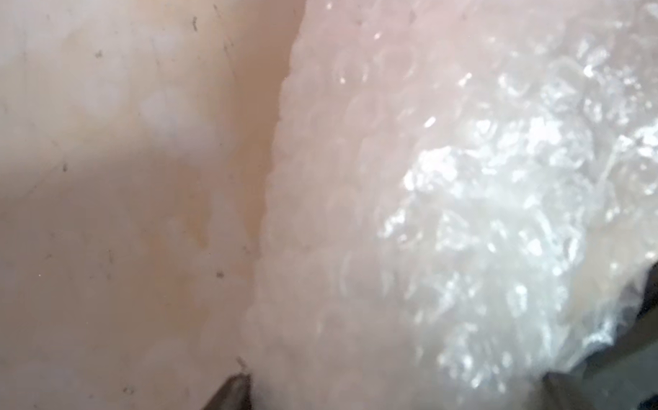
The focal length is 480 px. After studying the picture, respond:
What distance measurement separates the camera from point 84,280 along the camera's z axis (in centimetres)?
13.0

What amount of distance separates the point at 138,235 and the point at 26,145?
0.111ft

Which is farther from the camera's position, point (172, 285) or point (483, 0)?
point (172, 285)

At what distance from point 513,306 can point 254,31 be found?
0.341ft

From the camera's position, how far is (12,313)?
0.13 meters

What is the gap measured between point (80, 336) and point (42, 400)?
0.01m

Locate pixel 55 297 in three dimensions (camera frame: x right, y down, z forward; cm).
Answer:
(-6.3, 1.9, 12.8)

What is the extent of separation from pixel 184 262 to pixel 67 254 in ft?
0.09

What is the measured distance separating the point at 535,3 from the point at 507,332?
2.17 inches

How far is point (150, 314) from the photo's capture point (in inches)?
5.24

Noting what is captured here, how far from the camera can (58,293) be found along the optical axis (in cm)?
12.9

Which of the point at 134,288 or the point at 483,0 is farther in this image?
the point at 134,288

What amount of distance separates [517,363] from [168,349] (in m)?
0.09

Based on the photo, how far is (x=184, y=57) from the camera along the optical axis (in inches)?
5.49

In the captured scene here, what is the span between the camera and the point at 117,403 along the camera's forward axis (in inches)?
5.12

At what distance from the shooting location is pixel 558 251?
89 millimetres

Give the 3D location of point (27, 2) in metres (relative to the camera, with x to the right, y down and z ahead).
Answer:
(-0.078, -0.050, 0.131)

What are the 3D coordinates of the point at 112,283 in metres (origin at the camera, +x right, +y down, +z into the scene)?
(-0.052, 0.017, 0.132)

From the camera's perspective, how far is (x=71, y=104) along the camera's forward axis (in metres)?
0.13

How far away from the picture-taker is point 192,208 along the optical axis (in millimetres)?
137
